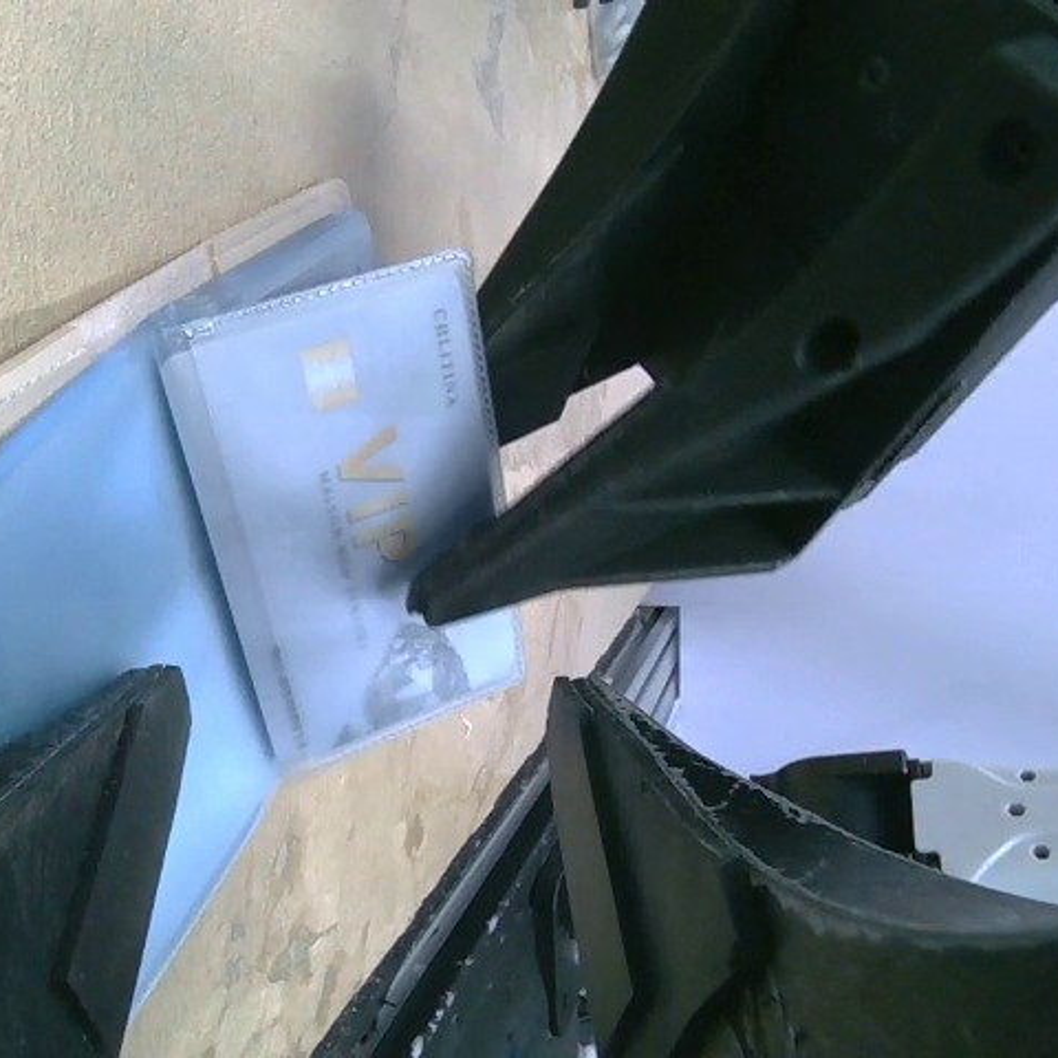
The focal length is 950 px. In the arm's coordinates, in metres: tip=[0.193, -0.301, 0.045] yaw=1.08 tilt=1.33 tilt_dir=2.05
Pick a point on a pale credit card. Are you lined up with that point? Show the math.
Pale credit card: pixel (325, 384)
Spot straight below the gripper: (159, 682)
Error right in the picture ≈ 0.002 m
Error up in the picture ≈ 0.050 m
Picture right, in the arm's axes = (cos(yaw), sin(yaw)) = (cos(1.08), sin(1.08)) = (0.471, 0.882)
Picture up, in the arm's axes = (-sin(yaw), cos(yaw)) = (-0.882, 0.471)
Move = error right × picture right + error up × picture up = 0.002 × (0.471, 0.882) + 0.050 × (-0.882, 0.471) = (-0.043, 0.025) m
New position = tip + move = (0.193, -0.301) + (-0.043, 0.025) = (0.150, -0.276) m
Length of the move = √((-0.043)² + 0.025²) = 0.050 m
Lined up (within 0.02 m)? 0.050 ≥ 0.02, so no
